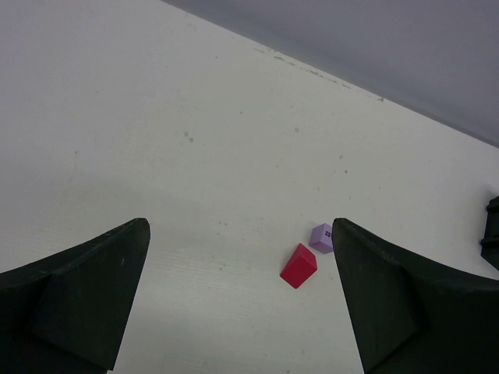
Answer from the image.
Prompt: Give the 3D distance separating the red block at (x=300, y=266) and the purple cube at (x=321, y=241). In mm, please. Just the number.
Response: 47

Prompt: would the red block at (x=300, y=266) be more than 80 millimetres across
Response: No

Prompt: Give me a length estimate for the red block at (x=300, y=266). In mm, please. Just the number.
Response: 50

